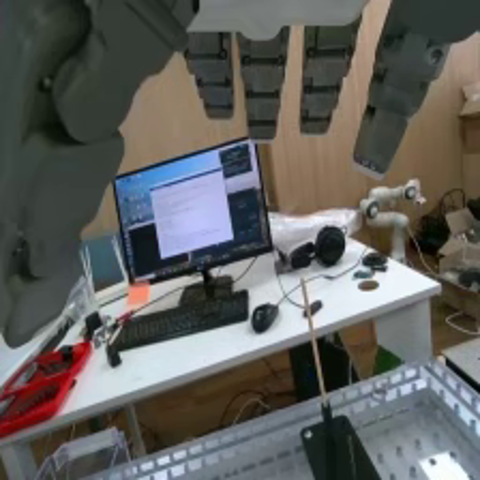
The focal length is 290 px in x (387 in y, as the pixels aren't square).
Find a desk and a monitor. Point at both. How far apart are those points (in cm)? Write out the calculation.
Desk: pixel (256, 343), depth ~ 74.5 cm
Monitor: pixel (193, 208), depth ~ 104.5 cm
Gap in the image plane ~ 35.0 cm
Depth gap = 104.5 - 74.5 = 30.0 cm
Straight-line distance = sqrt(gap in the image plane**2 + depth gap**2) = sqrt(35.0**2 + 30.0**2) = 46.1 cm
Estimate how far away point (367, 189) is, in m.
2.612
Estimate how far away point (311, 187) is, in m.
2.548
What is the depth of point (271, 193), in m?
2.608
